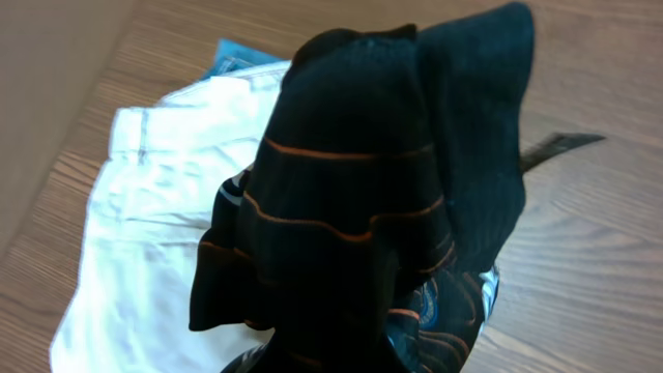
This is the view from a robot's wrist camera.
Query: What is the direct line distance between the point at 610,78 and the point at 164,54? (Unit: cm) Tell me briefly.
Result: Around 49.0 cm.
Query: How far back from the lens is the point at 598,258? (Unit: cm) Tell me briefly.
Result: About 30.1 cm from the camera.
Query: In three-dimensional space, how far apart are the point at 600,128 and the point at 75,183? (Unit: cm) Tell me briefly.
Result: approx 56.1 cm
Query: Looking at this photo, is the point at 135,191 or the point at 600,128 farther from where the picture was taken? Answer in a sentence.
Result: The point at 600,128 lies farther out.
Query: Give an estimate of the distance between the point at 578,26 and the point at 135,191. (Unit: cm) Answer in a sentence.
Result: I'd say 45.5 cm.
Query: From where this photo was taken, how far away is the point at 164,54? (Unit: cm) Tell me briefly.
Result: Close to 40.5 cm.
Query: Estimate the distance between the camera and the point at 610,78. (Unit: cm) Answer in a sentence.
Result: The camera is 33.2 cm from the point at 610,78.
